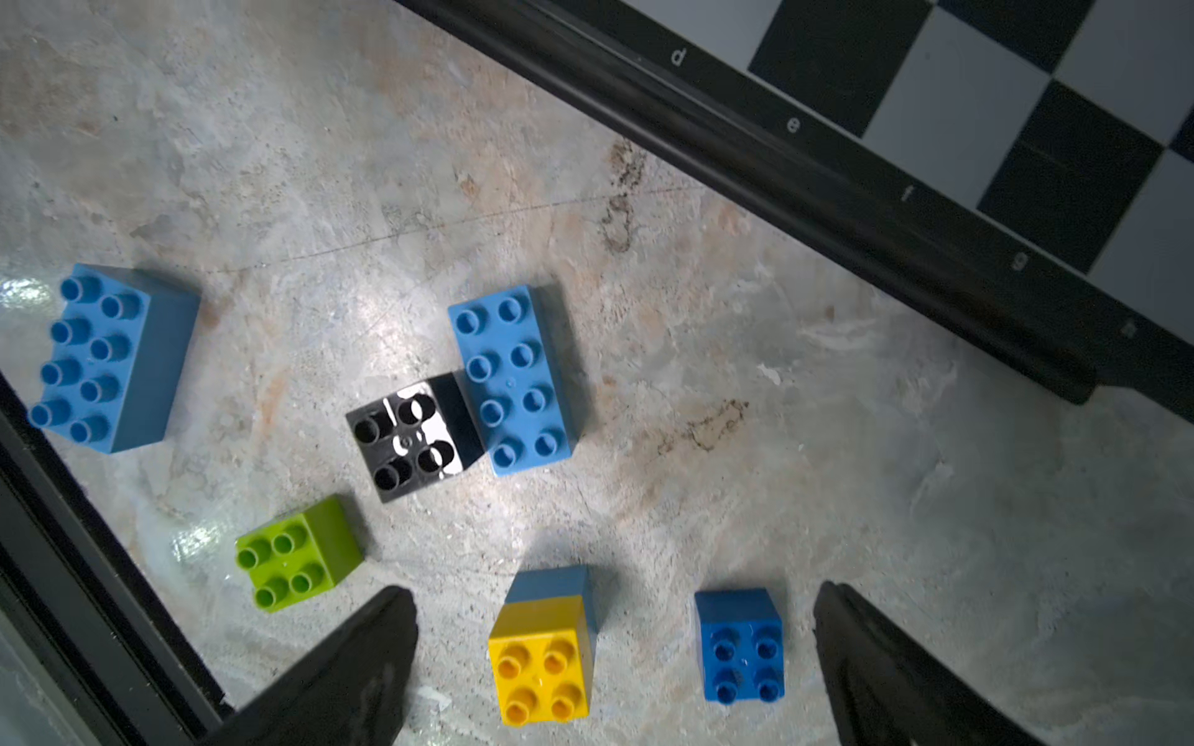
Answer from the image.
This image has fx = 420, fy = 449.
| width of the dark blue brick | 3.1 centimetres |
